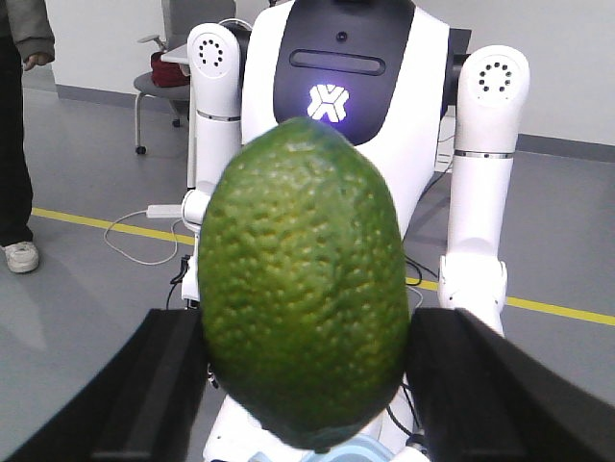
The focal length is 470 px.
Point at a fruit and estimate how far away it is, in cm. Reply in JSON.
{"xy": [302, 269], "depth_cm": 10.3}
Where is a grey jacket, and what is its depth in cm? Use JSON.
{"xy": [24, 21], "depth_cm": 155.1}
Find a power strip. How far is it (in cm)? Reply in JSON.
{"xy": [163, 211], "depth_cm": 248.6}
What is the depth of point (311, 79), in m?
0.663
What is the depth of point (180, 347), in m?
0.102
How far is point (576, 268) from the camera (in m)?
2.262
